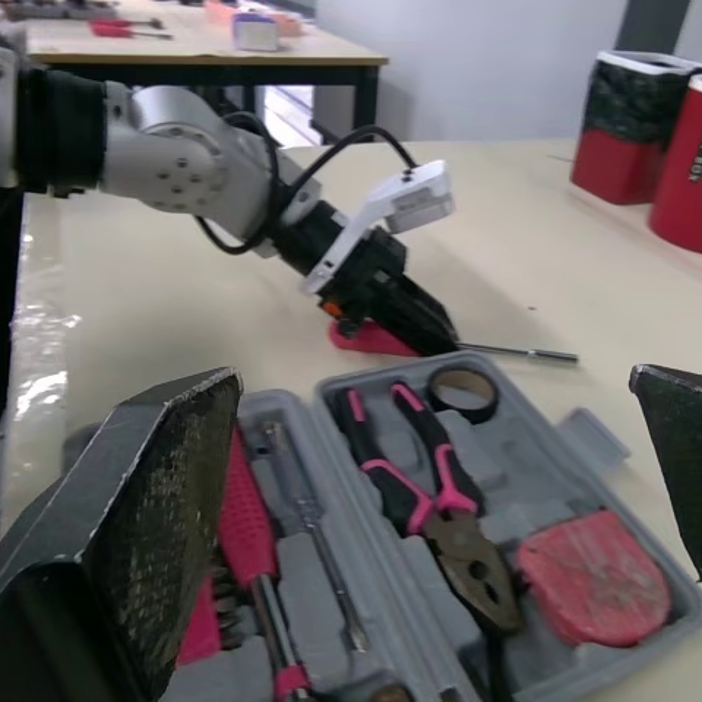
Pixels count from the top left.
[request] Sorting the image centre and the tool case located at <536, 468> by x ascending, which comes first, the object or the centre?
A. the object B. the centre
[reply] B
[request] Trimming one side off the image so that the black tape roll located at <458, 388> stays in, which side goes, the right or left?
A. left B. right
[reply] A
